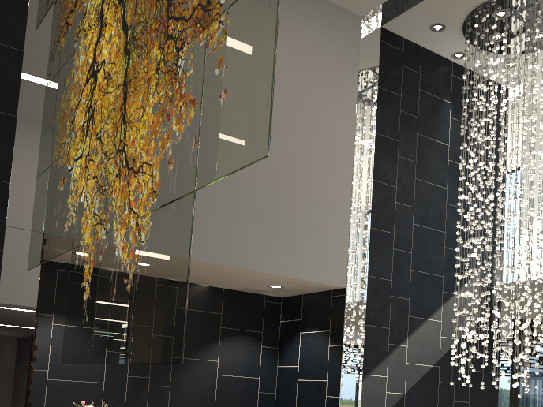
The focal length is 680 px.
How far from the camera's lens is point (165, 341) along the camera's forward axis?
2.27 m

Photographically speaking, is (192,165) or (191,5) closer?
(192,165)

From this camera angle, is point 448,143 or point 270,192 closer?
point 270,192

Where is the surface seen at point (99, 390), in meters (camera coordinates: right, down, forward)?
(-1.81, 1.96, 7.04)

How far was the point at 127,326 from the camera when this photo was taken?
2.59 meters

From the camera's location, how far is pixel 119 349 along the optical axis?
262cm

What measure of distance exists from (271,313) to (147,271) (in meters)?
5.96

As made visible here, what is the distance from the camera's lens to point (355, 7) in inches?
320

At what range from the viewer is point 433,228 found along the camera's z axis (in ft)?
27.3

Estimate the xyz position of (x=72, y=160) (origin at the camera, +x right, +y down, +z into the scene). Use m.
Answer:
(-1.02, -0.21, 3.66)

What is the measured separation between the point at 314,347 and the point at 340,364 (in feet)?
1.79

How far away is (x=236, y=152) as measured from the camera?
6.85ft

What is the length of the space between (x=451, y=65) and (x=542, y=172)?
242 cm

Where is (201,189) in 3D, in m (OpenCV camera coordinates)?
(-0.66, -0.12, 6.71)

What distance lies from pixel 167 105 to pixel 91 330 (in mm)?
1036

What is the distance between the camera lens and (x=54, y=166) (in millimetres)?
3956

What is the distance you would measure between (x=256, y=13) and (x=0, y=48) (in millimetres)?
4445

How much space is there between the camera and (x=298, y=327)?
8.04 meters

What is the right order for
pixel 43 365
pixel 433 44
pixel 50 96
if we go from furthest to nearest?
pixel 433 44, pixel 43 365, pixel 50 96

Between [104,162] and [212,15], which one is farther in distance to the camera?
[104,162]

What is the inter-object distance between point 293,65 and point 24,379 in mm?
4225

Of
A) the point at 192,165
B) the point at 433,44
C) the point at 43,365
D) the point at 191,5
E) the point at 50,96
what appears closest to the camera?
the point at 192,165

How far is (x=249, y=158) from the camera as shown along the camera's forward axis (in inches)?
79.2
